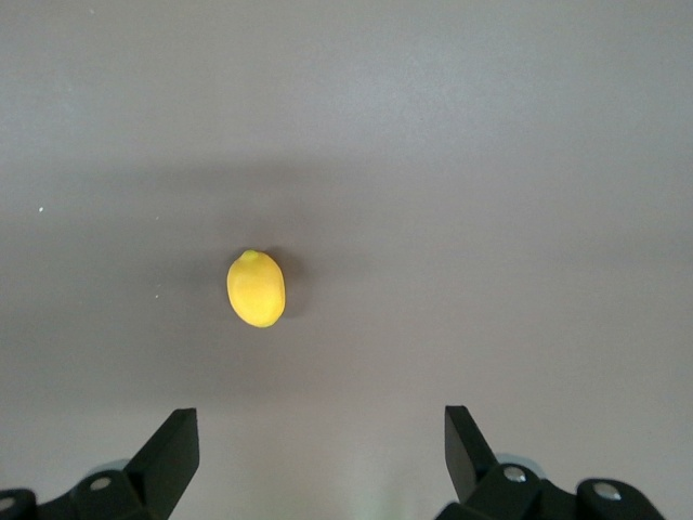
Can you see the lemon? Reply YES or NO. YES
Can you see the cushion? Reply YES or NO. NO
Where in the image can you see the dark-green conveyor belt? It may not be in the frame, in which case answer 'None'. None
